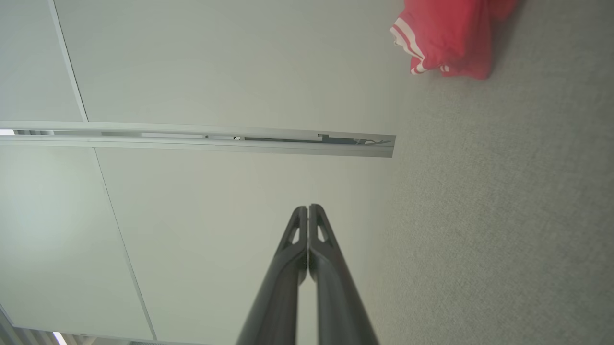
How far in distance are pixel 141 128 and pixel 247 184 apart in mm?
310

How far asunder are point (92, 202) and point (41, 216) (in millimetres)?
202

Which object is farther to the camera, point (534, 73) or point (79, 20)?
point (79, 20)

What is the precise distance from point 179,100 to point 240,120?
154 millimetres

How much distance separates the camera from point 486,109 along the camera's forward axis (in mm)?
194

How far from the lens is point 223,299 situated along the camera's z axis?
883mm

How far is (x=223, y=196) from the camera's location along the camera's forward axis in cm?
69.6

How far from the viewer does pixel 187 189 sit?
68.1 centimetres

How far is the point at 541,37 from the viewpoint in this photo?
5.71 inches

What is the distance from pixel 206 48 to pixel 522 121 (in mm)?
593

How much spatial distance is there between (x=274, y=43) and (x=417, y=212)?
0.48m

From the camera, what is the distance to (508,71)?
0.17 m

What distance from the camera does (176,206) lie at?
70.5 centimetres

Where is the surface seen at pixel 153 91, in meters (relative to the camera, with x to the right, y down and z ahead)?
(-0.375, -0.196, 0.573)

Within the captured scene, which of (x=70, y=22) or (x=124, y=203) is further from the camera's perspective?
(x=124, y=203)

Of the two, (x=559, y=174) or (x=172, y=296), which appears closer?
(x=559, y=174)

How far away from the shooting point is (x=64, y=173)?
2.130ft

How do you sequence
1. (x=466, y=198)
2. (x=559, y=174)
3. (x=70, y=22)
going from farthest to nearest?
(x=70, y=22) → (x=466, y=198) → (x=559, y=174)

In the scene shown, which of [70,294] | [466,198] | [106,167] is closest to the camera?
[466,198]

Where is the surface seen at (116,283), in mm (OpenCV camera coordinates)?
(-688, 410, 830)

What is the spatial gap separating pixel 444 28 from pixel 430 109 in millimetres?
118

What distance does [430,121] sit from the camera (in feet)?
0.95

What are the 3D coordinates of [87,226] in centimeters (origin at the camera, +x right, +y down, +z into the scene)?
(-69.8, 17.9, 72.6)
